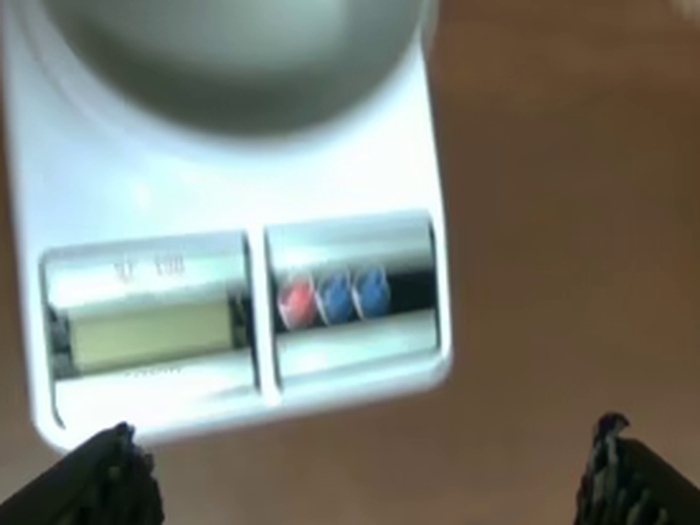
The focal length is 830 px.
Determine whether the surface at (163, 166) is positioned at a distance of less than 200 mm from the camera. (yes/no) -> No
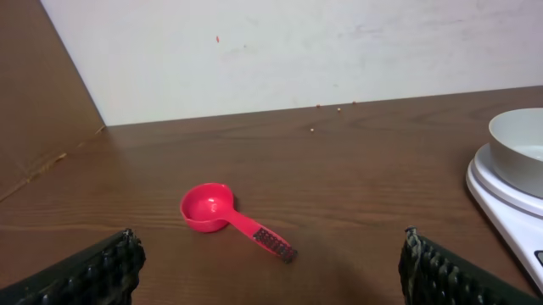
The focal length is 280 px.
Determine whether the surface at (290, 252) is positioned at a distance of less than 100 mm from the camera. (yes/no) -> No
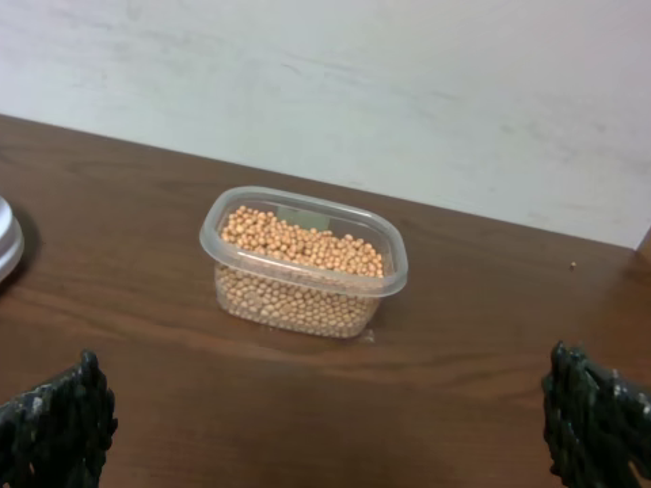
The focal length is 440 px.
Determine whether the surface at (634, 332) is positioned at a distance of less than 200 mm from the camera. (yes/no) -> No
